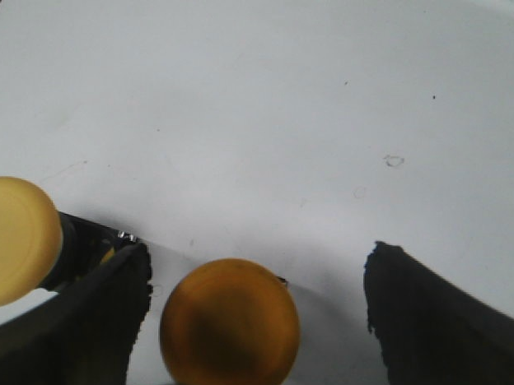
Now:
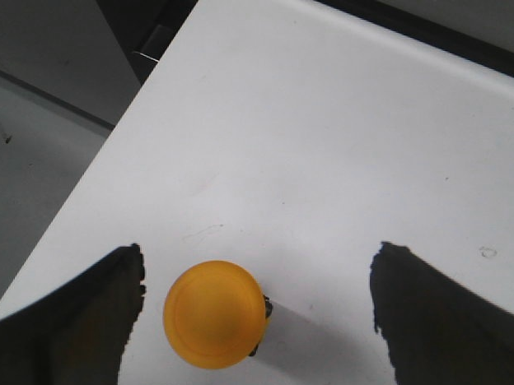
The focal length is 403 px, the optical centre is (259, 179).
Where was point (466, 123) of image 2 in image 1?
[368, 20]
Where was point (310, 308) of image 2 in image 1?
[190, 244]
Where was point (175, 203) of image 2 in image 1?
[31, 142]
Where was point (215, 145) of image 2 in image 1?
[77, 72]
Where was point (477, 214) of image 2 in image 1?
[381, 119]
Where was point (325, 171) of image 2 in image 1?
[207, 89]
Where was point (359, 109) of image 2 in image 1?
[245, 16]
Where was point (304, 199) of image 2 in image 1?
[183, 123]
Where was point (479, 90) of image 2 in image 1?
out of view
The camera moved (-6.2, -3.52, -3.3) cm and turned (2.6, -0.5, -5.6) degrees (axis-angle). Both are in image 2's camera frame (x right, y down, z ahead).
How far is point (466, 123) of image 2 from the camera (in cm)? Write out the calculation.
Same point in image 1: (368, 20)
Lens distortion: small
Corrected for the turn = (368, 20) rotated by (-2.6, 0.5, 5.6) degrees = (384, 52)
Parallax in x = 384 - 466 = -82 px
Pixels from centre = 384 - 259 = 125 px
Depth = (focal length × move right - pixels from centre × move ahead) / parallax = (403 × (-6.2) - 125 × (-3.3)) / (-82) = (-2498.6 - (-412.5)) / (-82) = -2086.1 / (-82) = 25.4 cm
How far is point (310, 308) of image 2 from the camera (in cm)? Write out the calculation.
Same point in image 1: (190, 244)
Lens distortion: small
Corrected for the turn = (190, 244) rotated by (-2.6, 0.5, 5.6) degrees = (186, 256)
Parallax in x = 186 - 310 = -124 px
Pixels from centre = 186 - 259 = -73 px
Depth = (focal length × move right - pixels from centre × move ahead) / parallax = (403 × (-6.2) - (-73) × (-3.3)) / (-124) = (-2498.6 - 240.9) / (-124) = -2739.5 / (-124) = 22.1 cm
